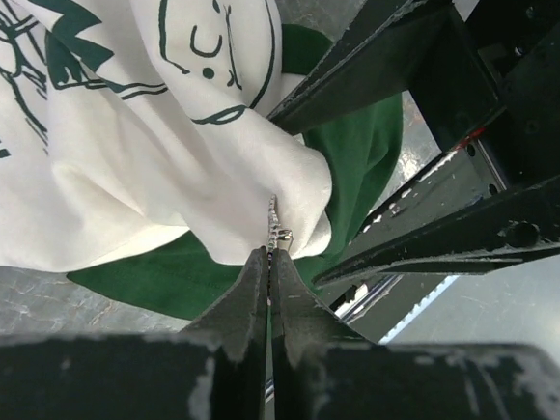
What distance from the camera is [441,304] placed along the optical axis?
0.418 metres

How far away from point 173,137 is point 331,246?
154 mm

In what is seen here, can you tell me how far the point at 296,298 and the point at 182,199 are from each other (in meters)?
0.097

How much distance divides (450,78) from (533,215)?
0.239 ft

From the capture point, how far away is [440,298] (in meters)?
0.414

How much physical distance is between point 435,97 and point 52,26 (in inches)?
6.36

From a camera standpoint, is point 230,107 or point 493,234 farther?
point 230,107

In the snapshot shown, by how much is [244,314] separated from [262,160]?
0.075m

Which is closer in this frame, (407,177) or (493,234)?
(493,234)

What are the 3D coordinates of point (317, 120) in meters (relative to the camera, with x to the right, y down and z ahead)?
(0.017, -0.040, 0.187)

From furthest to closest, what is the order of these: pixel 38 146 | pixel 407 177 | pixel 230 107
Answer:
1. pixel 407 177
2. pixel 38 146
3. pixel 230 107

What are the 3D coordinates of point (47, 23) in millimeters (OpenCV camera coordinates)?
(-93, -74, 163)

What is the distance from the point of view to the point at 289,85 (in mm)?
201

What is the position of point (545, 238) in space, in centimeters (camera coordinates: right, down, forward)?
(7.5, 0.8, 11.9)

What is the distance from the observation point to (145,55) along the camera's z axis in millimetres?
171

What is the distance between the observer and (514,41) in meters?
0.149

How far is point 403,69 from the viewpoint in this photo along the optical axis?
179 mm

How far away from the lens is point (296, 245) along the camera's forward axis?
154 mm

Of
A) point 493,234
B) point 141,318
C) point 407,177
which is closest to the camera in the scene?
point 493,234

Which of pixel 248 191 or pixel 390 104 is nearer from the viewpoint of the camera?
pixel 248 191

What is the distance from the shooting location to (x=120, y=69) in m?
0.168

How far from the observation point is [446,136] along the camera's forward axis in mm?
185

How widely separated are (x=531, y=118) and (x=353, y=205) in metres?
0.151
